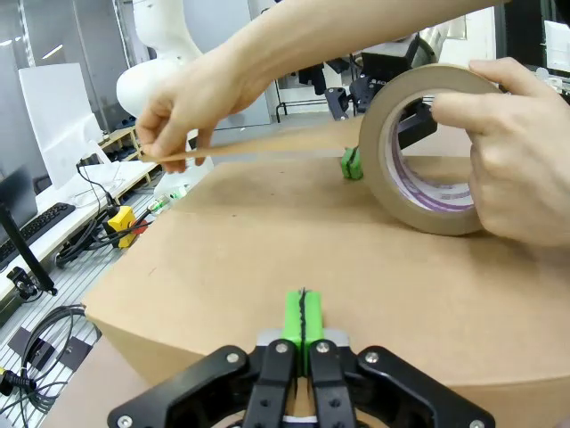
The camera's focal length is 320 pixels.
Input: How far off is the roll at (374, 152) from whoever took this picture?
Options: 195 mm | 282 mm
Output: 195 mm
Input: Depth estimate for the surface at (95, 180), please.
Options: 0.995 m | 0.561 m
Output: 0.995 m
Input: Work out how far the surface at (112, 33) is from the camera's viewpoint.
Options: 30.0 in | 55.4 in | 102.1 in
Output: 102.1 in
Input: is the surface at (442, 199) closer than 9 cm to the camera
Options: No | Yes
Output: No
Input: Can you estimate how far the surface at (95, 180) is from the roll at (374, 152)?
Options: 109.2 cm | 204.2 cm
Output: 109.2 cm
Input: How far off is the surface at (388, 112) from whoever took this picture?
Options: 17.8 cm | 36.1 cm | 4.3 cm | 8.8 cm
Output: 17.8 cm
